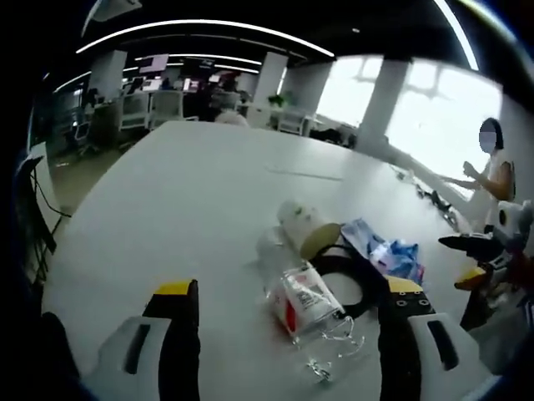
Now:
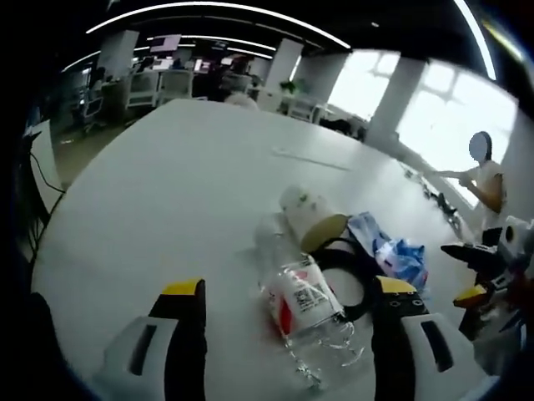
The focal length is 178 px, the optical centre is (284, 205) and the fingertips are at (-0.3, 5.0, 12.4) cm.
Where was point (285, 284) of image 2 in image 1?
[287, 287]
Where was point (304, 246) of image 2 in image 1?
[303, 254]
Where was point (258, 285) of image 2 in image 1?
[263, 291]
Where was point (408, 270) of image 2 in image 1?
[401, 267]
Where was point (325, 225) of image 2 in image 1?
[320, 234]
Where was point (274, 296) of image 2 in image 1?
[279, 298]
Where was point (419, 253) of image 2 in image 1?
[412, 251]
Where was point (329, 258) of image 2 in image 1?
[327, 264]
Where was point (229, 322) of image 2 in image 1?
[240, 326]
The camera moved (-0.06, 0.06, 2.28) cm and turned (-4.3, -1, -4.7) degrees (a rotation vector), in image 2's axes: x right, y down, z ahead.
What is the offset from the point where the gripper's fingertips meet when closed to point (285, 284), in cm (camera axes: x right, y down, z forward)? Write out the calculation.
Match in image 1: (287, 287)
Lens distortion: too large to triangulate
Estimated depth ≈ 13.0 cm
Right of the camera ≈ 0.1 cm
Down from the camera ≈ 6.2 cm
Offset = (right, down, depth) - fingertips = (0.1, 6.2, 13.0) - (-0.3, 5.0, 12.4) = (0.4, 1.2, 0.6) cm
Between the fingers? maybe
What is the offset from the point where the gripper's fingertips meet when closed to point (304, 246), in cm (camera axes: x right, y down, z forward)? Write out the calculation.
Match in image 1: (303, 254)
Lens distortion: small
Without the rotation = (303, 254) rotated by (4.3, 1, 4.7) degrees = (302, 241)
Parallax in y = 241 - 246 = -5 px, too small to triangulate
Estimated depth ≈ 20.1 cm
Right of the camera ≈ 2.4 cm
Down from the camera ≈ 4.7 cm
Offset = (right, down, depth) - fingertips = (2.4, 4.7, 20.1) - (-0.3, 5.0, 12.4) = (2.7, -0.3, 7.7) cm
Between the fingers? no
